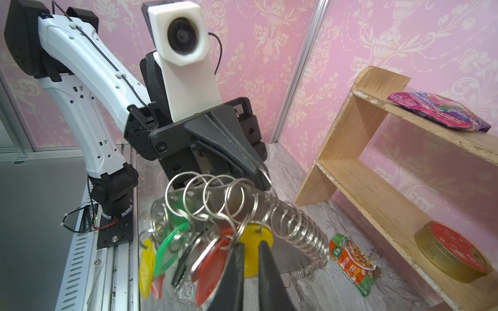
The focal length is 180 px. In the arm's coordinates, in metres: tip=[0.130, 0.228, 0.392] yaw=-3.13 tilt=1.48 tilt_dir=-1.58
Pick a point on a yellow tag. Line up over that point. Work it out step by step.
Yellow tag: pixel (253, 258)
Going straight down, the gripper lands at: (248, 251)
Error right in the picture ≈ 0.003 m
Error up in the picture ≈ -0.002 m
Picture right, in the arm's axes = (cos(yaw), sin(yaw)) = (cos(-3.13), sin(-3.13)) = (-1.000, -0.012)
Picture up, in the arm's axes = (-sin(yaw), cos(yaw)) = (0.012, -1.000)
Move = error right × picture right + error up × picture up = 0.003 × (-1.000, -0.012) + (-0.002) × (0.012, -1.000) = (-0.003, 0.002) m
Goal = tip + move = (0.130, 0.228) + (-0.003, 0.002) = (0.127, 0.230) m
Length of the move = √((-0.003)² + 0.002²) = 0.004 m
Lined up already (within 0.02 m)? 0.004 < 0.02, so yes
